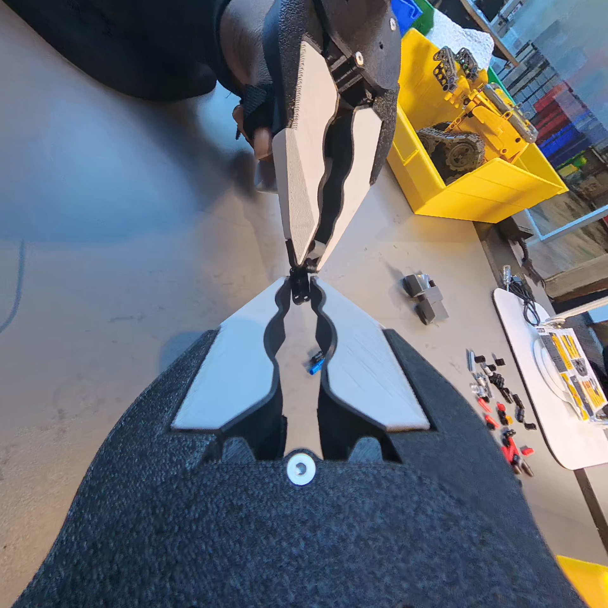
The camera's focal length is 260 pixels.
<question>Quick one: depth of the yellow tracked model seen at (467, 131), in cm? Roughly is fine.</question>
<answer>35 cm</answer>
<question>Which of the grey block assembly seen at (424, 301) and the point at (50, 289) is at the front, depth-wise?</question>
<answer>the point at (50, 289)</answer>
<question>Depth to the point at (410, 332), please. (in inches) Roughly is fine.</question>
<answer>10 in</answer>
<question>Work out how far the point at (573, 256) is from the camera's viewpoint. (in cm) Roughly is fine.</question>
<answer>349 cm</answer>
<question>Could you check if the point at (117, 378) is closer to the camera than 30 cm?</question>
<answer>yes</answer>
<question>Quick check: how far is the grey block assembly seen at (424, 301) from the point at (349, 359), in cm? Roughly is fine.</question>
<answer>20 cm</answer>
